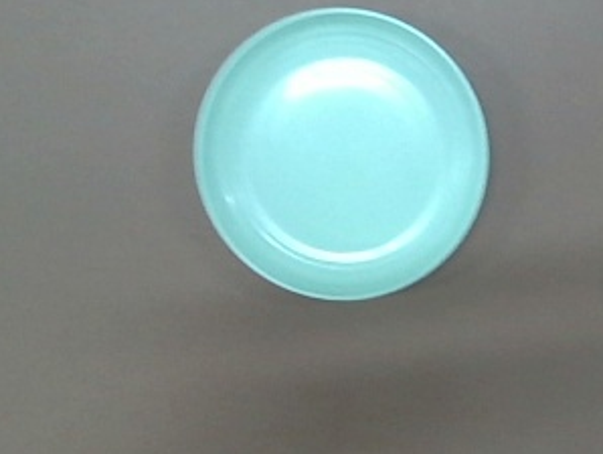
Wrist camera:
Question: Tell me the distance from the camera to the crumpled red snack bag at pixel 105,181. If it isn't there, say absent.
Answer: absent

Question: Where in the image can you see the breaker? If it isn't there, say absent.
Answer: absent

Question: How far from the camera would you say the point at 15,106 is?
Answer: 57.5 centimetres

